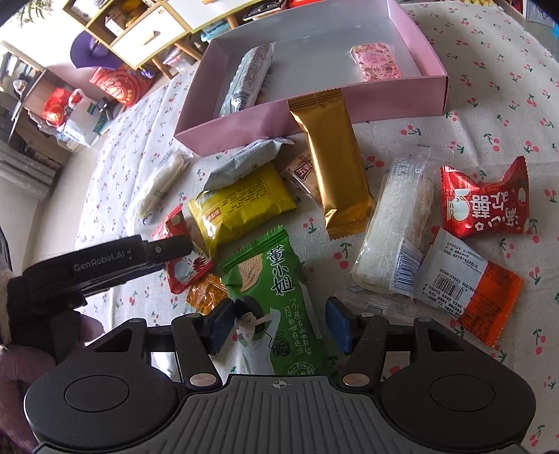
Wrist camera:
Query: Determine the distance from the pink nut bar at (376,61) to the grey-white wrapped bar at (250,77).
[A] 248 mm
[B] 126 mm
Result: B
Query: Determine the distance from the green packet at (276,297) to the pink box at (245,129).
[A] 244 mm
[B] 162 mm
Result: B
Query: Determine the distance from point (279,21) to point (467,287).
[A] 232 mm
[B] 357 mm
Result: B
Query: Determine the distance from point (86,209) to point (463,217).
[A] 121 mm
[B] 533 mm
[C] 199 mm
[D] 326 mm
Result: B
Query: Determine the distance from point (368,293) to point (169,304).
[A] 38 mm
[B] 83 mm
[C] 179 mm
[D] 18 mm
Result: C
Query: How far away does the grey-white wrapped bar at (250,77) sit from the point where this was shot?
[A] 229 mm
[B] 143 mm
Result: A
